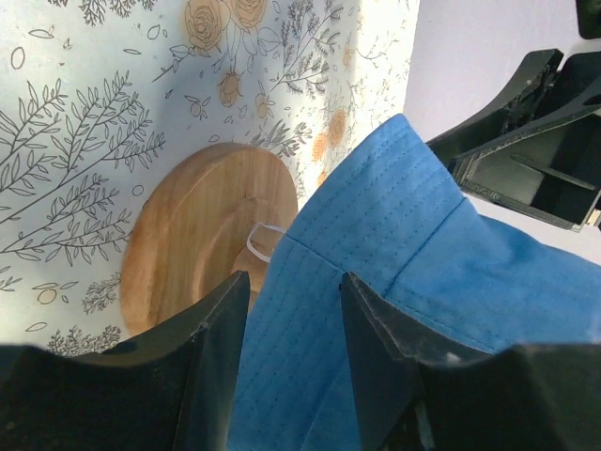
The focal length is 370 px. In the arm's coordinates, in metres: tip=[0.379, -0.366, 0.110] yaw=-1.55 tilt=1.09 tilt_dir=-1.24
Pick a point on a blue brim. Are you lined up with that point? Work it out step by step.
Blue brim: pixel (423, 282)
Spot straight below the gripper: (293, 276)
Error right in the picture ≈ 0.023 m
Error up in the picture ≈ -0.001 m
Picture right, in the arm's axes = (cos(yaw), sin(yaw)) = (cos(-1.55), sin(-1.55)) = (0.021, -1.000)
Picture up, in the arm's axes = (-sin(yaw), cos(yaw)) = (1.000, 0.021)
Move = error right × picture right + error up × picture up = 0.023 × (0.021, -1.000) + (-0.001) × (1.000, 0.021) = (-0.001, -0.023) m
Target = tip + move = (0.379, -0.366) + (-0.001, -0.023) = (0.378, -0.389) m
Length of the move = √((-0.001)² + (-0.023)²) = 0.023 m
Lined up (within 0.02 m)? 0.023 ≥ 0.02, so no
